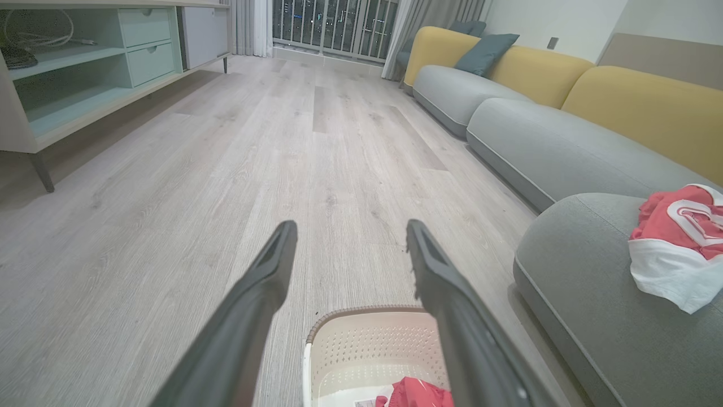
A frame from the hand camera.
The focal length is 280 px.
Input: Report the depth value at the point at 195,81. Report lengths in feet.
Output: approx. 6.7ft
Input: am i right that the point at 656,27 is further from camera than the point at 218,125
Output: yep
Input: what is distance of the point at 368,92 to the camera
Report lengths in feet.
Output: approx. 9.4ft
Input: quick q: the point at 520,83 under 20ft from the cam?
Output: yep
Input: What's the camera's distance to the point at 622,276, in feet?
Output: approx. 1.6ft
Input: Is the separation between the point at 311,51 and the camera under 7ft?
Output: nope
